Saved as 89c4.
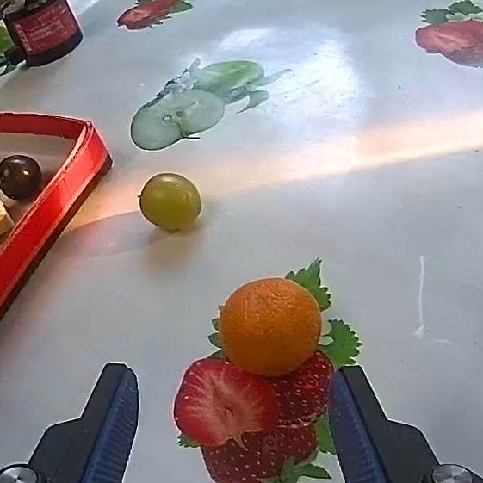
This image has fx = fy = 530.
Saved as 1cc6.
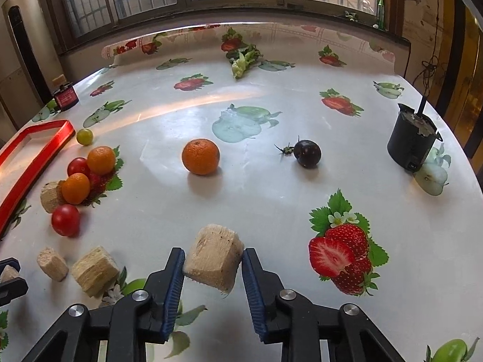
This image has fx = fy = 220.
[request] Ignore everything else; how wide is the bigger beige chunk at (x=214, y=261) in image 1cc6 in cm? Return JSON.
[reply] {"value_cm": 2.8}
